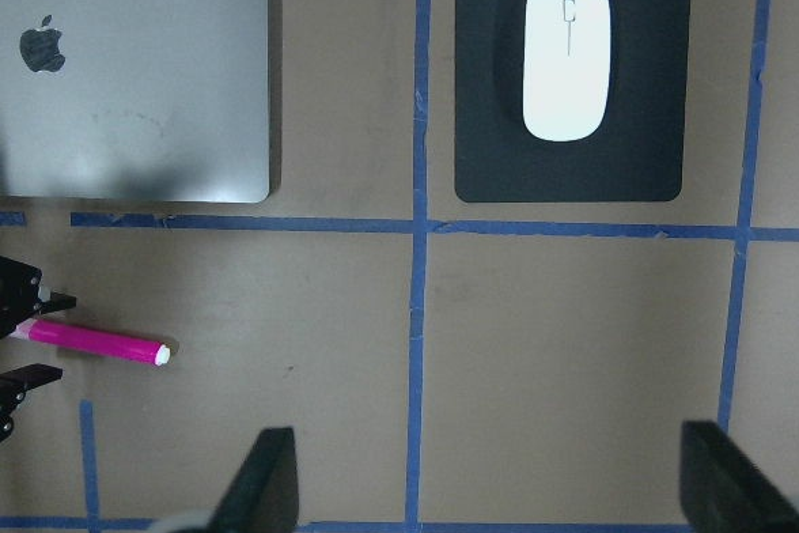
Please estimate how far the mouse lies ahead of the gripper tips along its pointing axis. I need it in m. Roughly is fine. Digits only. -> 0.28
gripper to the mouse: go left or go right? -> right
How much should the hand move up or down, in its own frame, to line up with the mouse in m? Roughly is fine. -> up: 0.13
